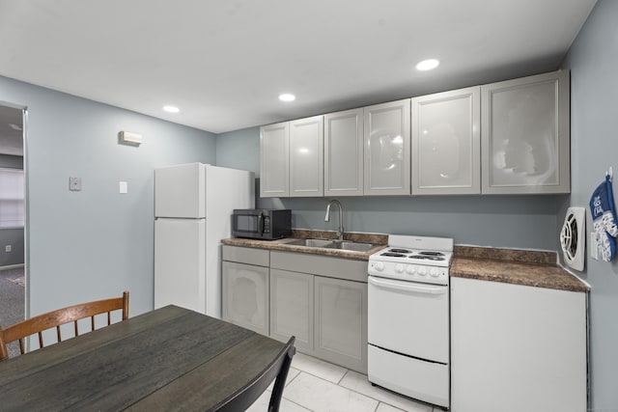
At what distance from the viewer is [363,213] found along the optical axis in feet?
9.14

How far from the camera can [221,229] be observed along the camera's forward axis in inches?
116

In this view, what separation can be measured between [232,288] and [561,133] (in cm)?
289

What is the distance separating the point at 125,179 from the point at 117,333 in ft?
6.87

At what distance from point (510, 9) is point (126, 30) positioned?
6.60 ft

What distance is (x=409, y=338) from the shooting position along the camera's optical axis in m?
1.85

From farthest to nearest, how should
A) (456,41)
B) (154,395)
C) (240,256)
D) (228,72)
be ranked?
1. (240,256)
2. (228,72)
3. (456,41)
4. (154,395)

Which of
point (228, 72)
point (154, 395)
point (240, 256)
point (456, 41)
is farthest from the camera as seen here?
point (240, 256)

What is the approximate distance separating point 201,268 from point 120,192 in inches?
43.7

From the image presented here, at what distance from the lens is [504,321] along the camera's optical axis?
160cm

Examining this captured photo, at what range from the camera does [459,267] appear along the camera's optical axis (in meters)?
1.83

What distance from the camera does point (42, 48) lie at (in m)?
1.73

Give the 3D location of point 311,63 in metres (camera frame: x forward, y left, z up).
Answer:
(1.92, -0.02, 0.98)

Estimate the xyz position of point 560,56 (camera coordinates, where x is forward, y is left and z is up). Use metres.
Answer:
(1.79, -1.62, 0.96)

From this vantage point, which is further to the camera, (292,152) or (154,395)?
(292,152)

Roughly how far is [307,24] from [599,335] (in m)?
2.12

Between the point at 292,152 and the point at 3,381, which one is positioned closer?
the point at 3,381

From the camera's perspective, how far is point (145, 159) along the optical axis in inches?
117

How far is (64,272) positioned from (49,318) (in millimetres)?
1546

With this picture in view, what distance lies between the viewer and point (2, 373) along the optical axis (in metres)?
0.88

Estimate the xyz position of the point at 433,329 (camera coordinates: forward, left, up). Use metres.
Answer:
(1.78, -0.79, -0.79)

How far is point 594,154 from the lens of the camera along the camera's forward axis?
1354 mm
